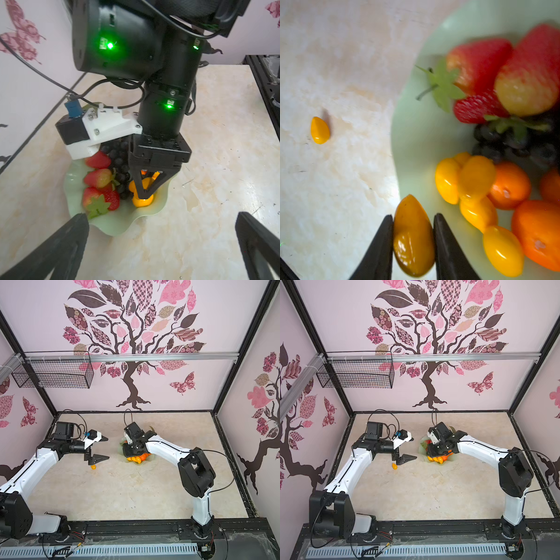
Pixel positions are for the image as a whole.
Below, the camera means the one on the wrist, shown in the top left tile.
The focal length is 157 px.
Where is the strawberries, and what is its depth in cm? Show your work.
Position in the image: (99, 177)
Opposite edges: (83, 180), (113, 177)
Size in the image = sqrt((113 - 83)^2 + (180 - 177)^2) = 30 px
Actual size: about 6.1 cm
Distance from the camera = focal length * actual size / size in the image = 157 * 6.1 / 30 = 31.9 cm
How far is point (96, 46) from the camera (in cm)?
11.0
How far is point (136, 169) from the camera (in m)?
0.179
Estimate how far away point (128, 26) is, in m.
0.114
